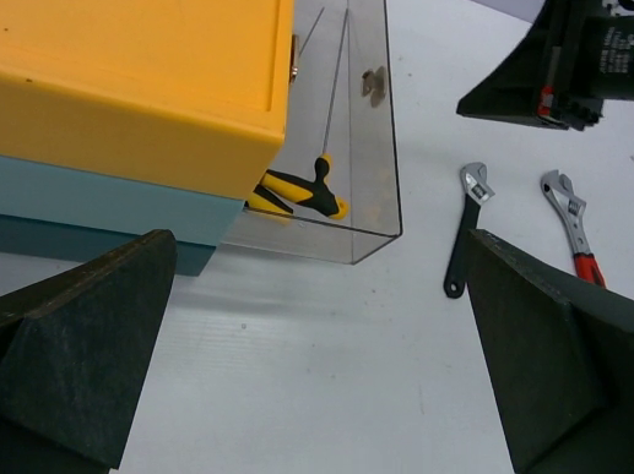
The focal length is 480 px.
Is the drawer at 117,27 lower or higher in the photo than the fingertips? Higher
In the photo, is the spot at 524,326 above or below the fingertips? Below
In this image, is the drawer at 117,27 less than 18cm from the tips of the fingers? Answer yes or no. Yes
